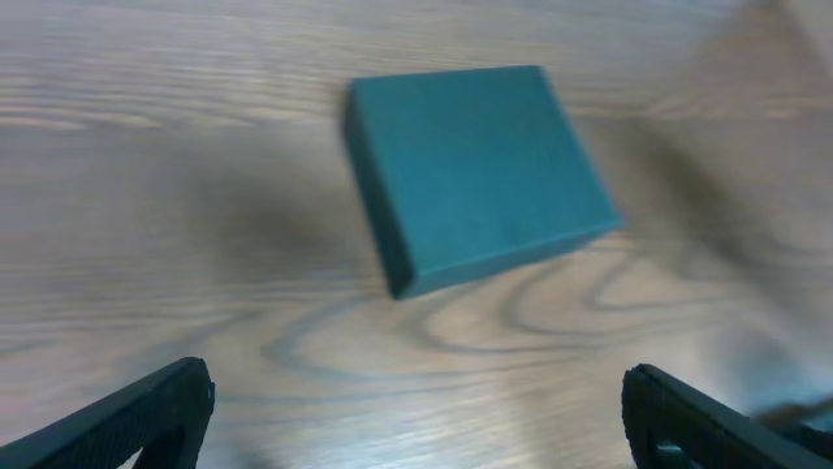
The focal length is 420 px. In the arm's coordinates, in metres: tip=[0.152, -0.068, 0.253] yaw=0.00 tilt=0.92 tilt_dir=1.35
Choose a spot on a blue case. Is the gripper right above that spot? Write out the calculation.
Blue case: at (484, 196)
Where the gripper would land: (322, 413)
Error right in the image ≈ 0.106 m
Error up in the image ≈ 0.164 m
Image right, in the arm's axes = (cos(yaw), sin(yaw)) = (cos(0.00), sin(0.00)) = (1.000, 0.000)
Image up, in the arm's axes = (-sin(yaw), cos(yaw)) = (0.000, 1.000)
Move = error right * image right + error up * image up = 0.106 * (1.000, 0.000) + 0.164 * (0.000, 1.000) = (0.106, 0.164) m
Target = tip + move = (0.152, -0.068) + (0.106, 0.164) = (0.258, 0.096) m
Length of the move = sqrt(0.106^2 + 0.164^2) = 0.195 m
Lined up (within 0.02 m)? 0.195 >= 0.02, so no
